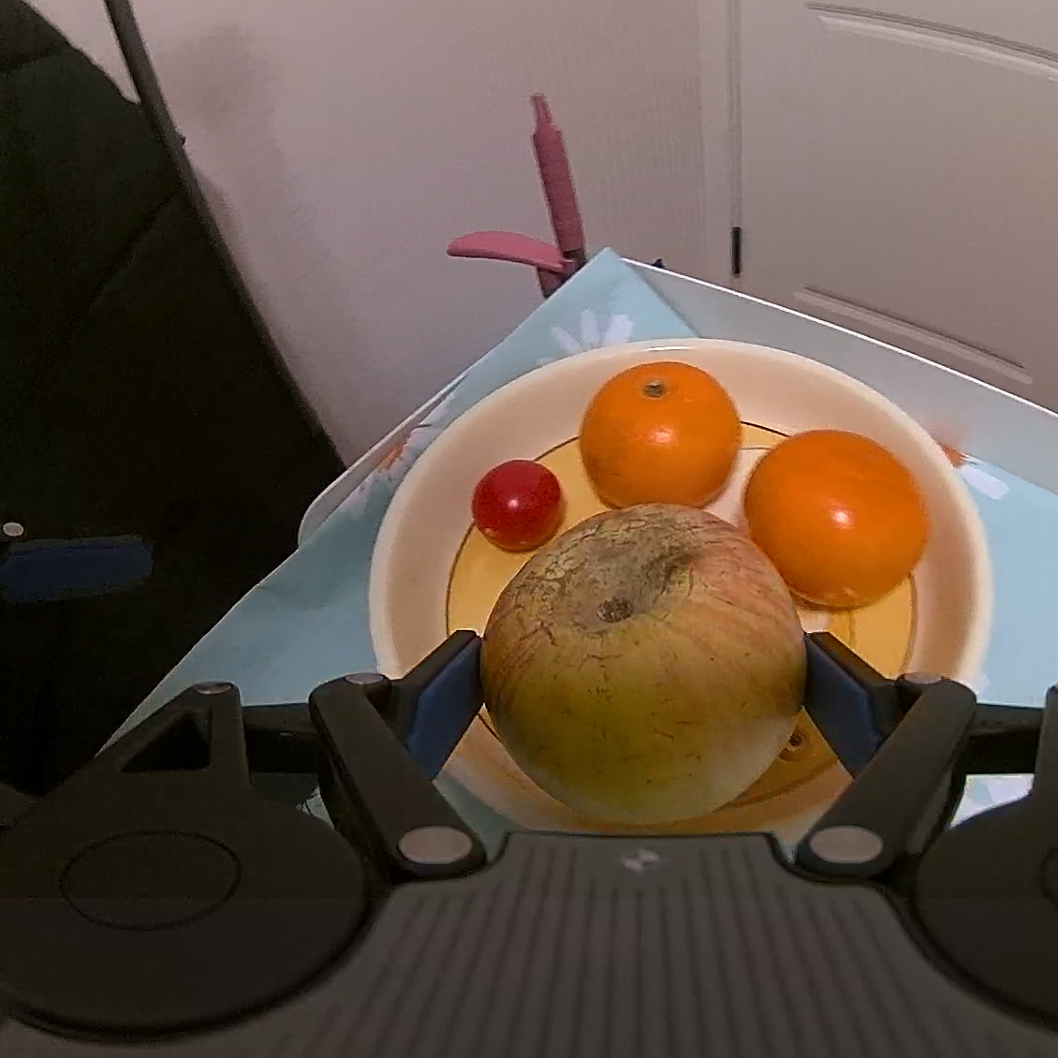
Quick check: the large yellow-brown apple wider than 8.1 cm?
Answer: No.
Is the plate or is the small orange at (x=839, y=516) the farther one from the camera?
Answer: The plate.
